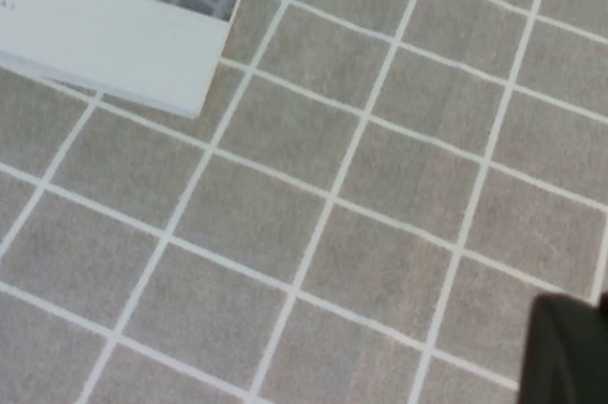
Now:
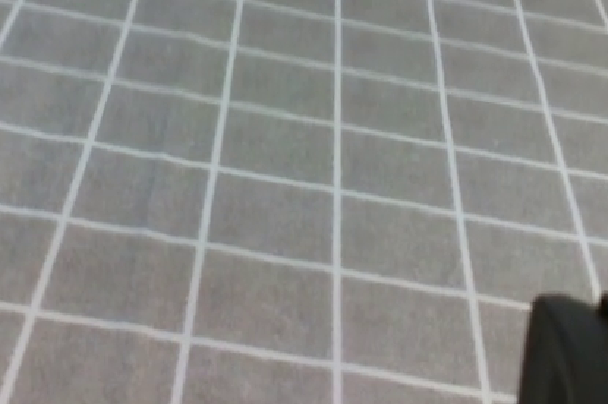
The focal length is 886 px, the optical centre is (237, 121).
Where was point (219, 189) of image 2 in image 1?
[511, 108]
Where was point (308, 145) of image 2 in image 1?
out of view
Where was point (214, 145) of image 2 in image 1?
[514, 61]
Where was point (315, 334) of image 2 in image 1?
[579, 271]
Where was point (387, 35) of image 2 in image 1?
out of view
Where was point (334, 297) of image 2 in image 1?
[604, 238]
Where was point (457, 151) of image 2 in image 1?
out of view
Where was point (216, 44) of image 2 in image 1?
out of view
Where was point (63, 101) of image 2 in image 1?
out of view
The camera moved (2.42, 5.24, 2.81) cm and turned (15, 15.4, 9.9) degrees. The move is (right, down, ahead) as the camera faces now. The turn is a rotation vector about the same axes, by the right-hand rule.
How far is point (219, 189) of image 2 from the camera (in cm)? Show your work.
In image 1: (511, 108)
Lens distortion: small
Corrected for the turn = (511, 108) rotated by (-15, -15.4, -9.9) degrees = (282, 314)
Shift in y = 314 − 189 = 125 px
Pixels from centre = 314 − 121 = 193 px
Depth = (focal length × move down − pixels from centre × move ahead) / shift = (886 × 5.24 − 193 × 2.81) / 125 = (4642.64 − 542.33) / 125 = 4100.31 / 125 = 32.8 cm
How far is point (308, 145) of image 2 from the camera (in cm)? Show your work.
In image 1: out of view, so can't triangulate
Estimated depth ≈ 35.6 cm
